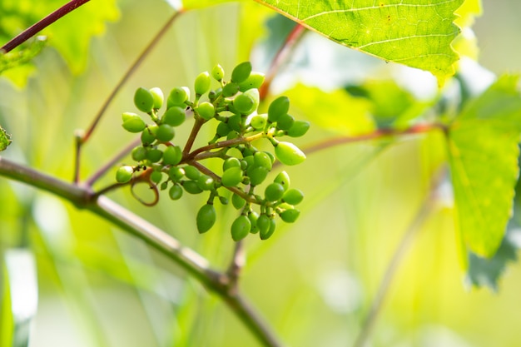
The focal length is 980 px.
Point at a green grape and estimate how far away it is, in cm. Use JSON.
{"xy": [289, 153], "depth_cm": 29.6}
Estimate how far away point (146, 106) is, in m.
0.292
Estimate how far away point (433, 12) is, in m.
0.314
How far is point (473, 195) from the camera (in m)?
0.426
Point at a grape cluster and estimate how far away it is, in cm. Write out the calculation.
Position in the image: (222, 146)
Endpoints: (134, 101), (302, 195)
Size in the image = √((302 - 134)² + (195 - 101)²) = 193 px
Physical size ≈ 5.8 cm
Depth = focal length × physical size / size in the image = 980 × 5.8 / 193 = 29.5 cm
